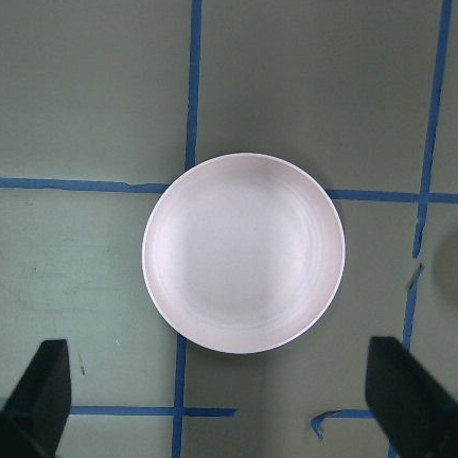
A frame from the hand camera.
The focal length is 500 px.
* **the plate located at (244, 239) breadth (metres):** 0.196
